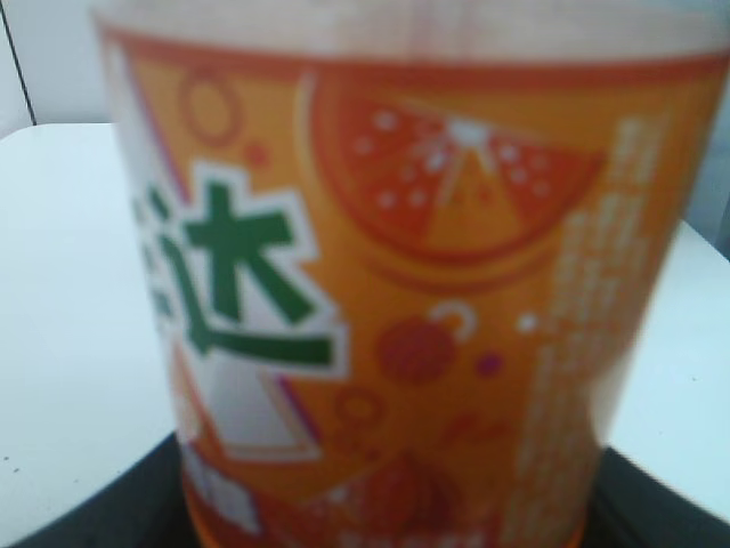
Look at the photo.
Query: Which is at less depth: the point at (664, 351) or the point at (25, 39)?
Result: The point at (664, 351) is closest.
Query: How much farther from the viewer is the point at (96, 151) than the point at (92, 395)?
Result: The gap is 27.8 cm.
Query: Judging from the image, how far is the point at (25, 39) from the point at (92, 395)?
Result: Straight line: 48.2 cm.
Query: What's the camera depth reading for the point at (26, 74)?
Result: Estimated at 58.5 cm.
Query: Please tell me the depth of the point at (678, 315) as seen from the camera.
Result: Close to 28.9 cm.
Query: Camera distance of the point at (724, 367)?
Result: I'd estimate 25.5 cm.
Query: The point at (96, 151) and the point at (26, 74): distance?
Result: About 15.3 cm, straight-line.
